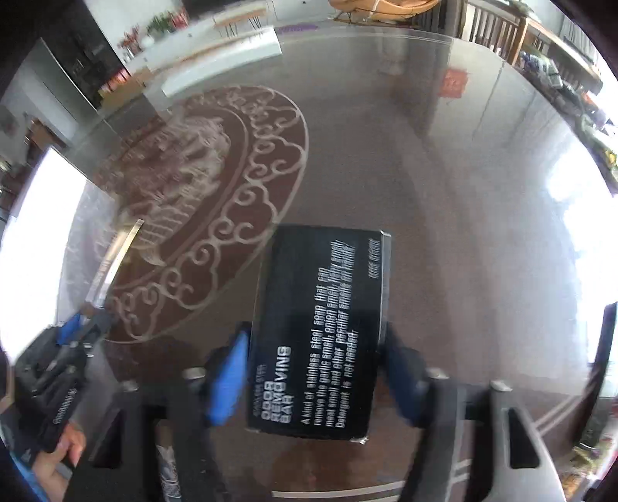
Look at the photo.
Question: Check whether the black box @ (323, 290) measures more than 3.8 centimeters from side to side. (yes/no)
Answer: yes

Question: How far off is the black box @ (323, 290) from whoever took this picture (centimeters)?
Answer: 10.3 centimeters, roughly.

